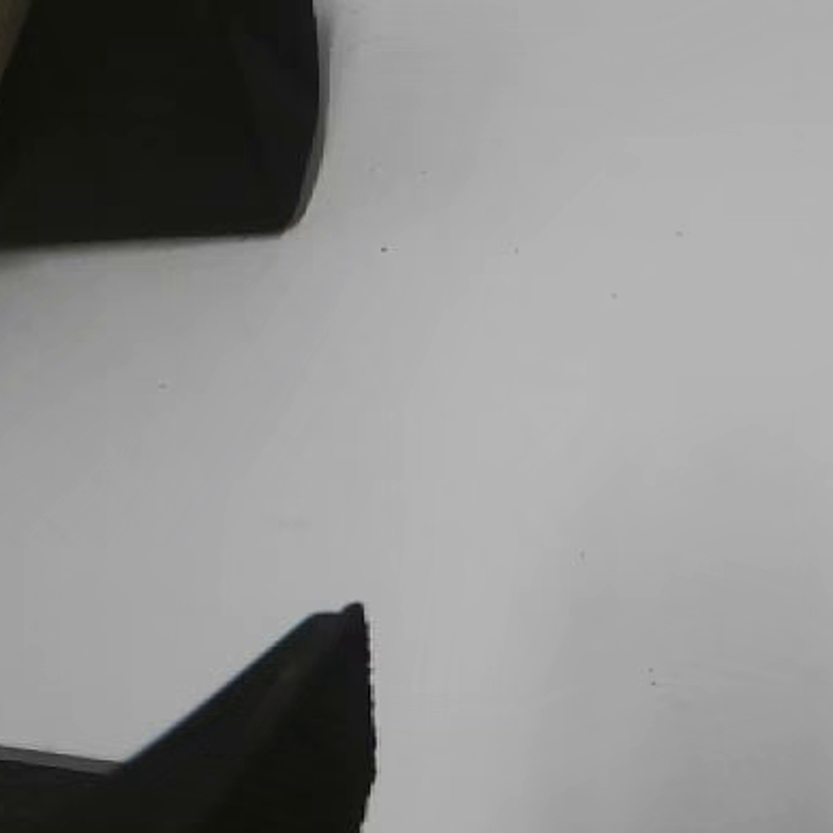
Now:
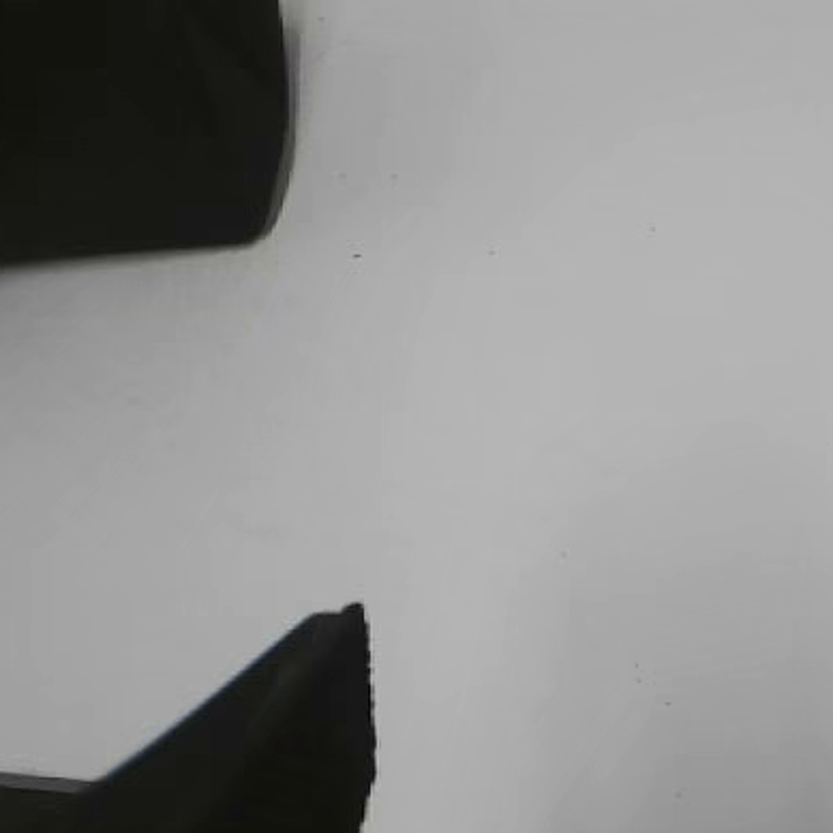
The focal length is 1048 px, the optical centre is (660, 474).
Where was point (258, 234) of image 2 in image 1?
[285, 225]
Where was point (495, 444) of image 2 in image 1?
[513, 442]
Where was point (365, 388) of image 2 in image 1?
[385, 382]
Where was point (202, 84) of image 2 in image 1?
[236, 75]
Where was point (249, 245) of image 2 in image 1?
[276, 235]
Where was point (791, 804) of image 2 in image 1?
[795, 812]
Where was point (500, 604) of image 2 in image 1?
[512, 602]
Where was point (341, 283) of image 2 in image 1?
[365, 277]
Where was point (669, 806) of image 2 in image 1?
[673, 809]
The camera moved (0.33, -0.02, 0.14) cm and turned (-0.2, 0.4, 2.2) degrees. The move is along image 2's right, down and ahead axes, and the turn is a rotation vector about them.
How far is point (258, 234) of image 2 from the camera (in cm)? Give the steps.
In image 1: (285, 225)
Lens distortion: small
Corrected for the turn = (285, 225) rotated by (0.2, -0.4, -2.2) degrees = (267, 235)
Parallax in x = 267 - 258 = 9 px, too small to triangulate
Estimated depth: about 43.0 cm
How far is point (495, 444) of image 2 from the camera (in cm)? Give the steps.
In image 1: (513, 442)
Lens distortion: small
Corrected for the turn = (513, 442) rotated by (0.2, -0.4, -2.2) degrees = (504, 444)
Parallax in x = 504 - 495 = 9 px, too small to triangulate
Estimated depth: about 38.6 cm
